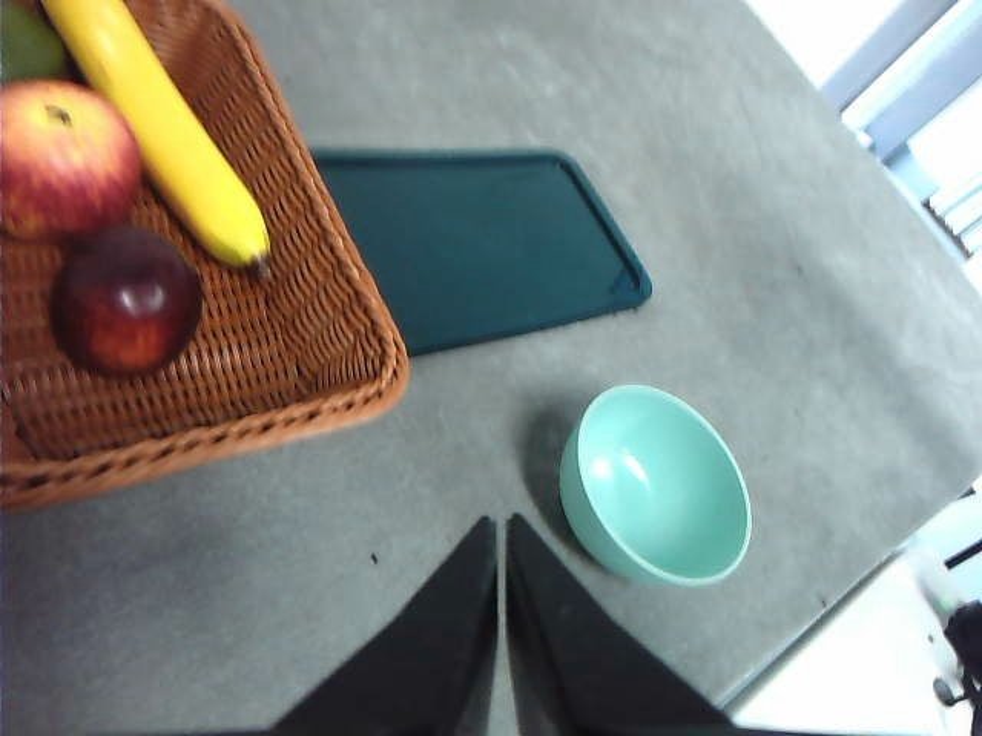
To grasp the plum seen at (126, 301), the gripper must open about 6.3 cm.
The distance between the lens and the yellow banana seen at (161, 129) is 36.1 cm.
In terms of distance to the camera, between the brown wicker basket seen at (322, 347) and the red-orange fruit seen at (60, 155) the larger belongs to the brown wicker basket.
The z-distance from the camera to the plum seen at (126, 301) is 28.9 cm.
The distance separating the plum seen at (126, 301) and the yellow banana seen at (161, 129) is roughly 12.1 cm.
